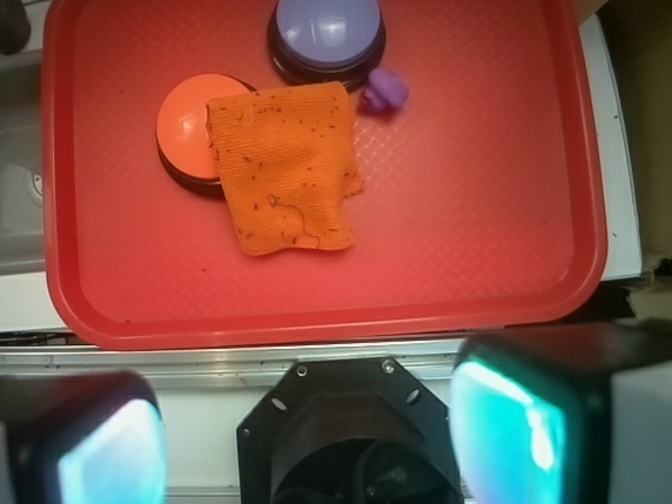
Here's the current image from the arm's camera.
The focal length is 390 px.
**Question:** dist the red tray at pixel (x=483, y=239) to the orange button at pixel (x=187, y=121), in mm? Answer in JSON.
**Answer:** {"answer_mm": 226}

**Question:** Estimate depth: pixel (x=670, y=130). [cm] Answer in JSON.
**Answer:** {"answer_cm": 29.7}

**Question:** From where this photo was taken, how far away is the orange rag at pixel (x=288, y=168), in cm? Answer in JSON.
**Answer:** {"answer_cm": 24.2}

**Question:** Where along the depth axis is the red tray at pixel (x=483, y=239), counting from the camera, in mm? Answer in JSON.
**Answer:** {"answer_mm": 295}

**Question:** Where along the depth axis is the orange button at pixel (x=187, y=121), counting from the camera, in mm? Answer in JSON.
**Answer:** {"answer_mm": 247}

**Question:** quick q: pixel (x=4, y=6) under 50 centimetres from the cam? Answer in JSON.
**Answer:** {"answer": true}

